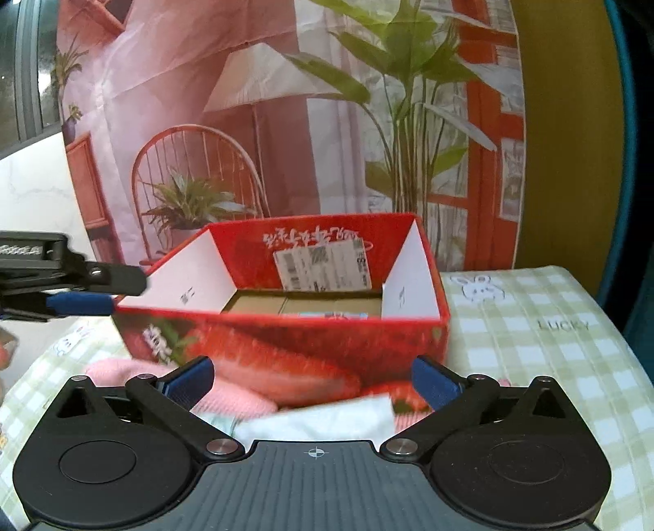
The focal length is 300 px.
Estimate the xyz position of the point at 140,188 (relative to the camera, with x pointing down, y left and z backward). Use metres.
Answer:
(-0.254, 0.449, -0.679)

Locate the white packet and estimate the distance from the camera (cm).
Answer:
(319,420), 17.3 cm

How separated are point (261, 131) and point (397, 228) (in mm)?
336

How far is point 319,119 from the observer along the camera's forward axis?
1.592ft

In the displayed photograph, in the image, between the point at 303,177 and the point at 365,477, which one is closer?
the point at 365,477

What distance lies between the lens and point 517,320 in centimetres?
34.2

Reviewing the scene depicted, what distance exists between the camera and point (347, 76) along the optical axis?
431 mm

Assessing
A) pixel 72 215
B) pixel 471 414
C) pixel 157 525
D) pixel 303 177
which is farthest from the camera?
pixel 72 215

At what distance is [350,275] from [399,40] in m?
0.405

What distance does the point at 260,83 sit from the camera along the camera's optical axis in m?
0.474

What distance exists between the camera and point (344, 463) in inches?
2.07

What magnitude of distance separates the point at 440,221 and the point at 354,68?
0.310 metres

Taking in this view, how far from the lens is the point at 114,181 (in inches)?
27.35

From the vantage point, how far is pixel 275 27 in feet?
1.322

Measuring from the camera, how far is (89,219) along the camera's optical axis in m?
0.796

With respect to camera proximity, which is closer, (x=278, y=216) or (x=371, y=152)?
(x=371, y=152)

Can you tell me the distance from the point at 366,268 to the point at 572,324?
1.029 ft

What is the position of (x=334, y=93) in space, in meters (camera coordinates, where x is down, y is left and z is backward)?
(-0.332, -0.037, -0.453)
